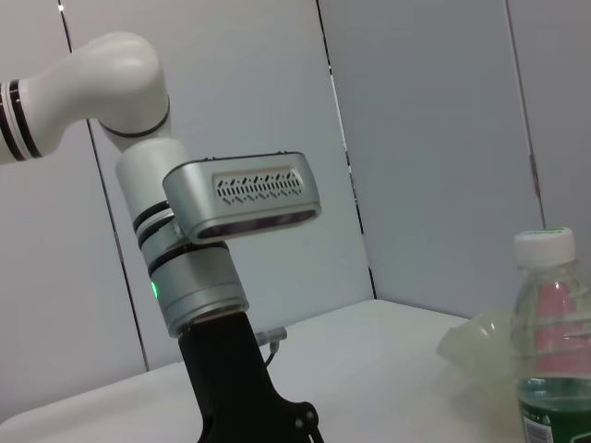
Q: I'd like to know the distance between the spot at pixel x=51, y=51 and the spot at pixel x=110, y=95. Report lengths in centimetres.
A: About 45.2 centimeters
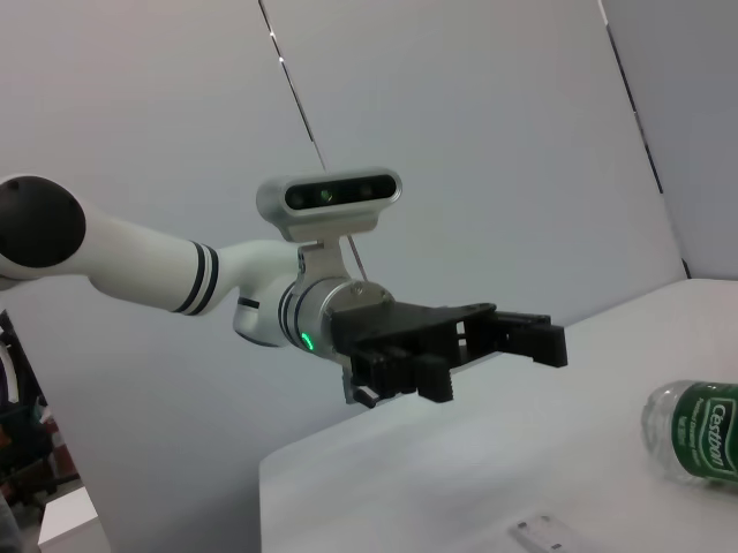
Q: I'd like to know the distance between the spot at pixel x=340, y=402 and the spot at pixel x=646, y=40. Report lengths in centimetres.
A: About 57.0 centimeters
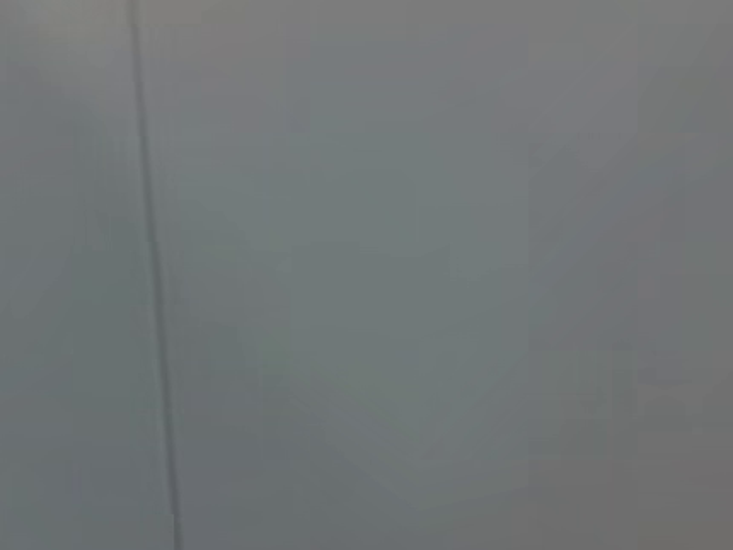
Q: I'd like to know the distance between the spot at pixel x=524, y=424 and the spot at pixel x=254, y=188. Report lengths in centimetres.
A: About 19.8 centimeters
